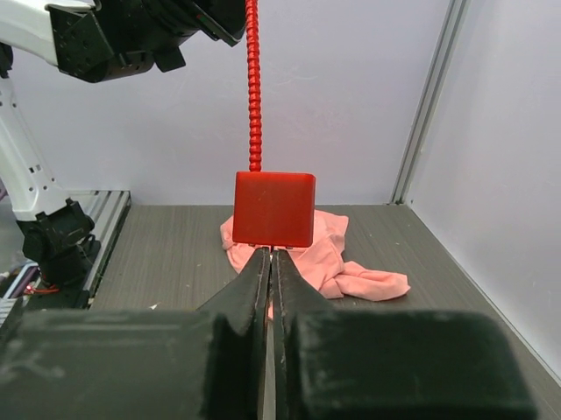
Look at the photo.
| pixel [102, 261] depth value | 64 centimetres. |
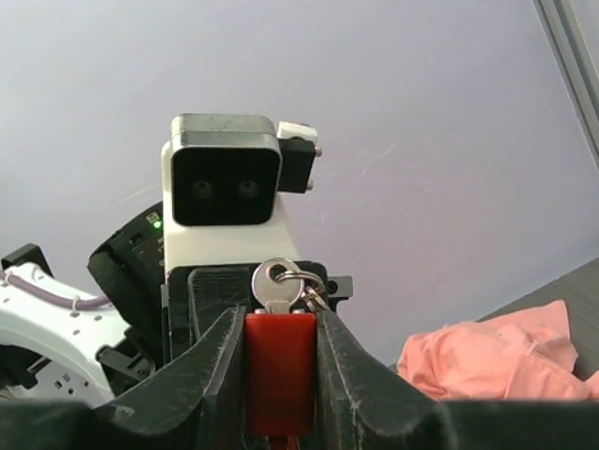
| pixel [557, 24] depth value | 74 centimetres. |
